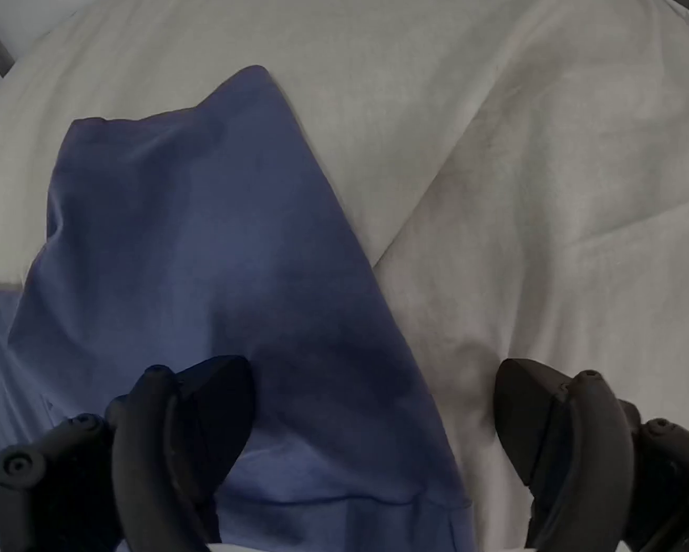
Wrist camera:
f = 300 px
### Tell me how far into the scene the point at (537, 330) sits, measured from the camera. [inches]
3.7 in

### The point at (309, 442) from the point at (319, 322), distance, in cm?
3.9 cm

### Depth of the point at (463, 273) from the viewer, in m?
0.101 m

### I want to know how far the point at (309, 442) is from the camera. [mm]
79 mm

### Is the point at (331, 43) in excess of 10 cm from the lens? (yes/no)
yes

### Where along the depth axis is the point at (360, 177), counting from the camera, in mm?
114 mm

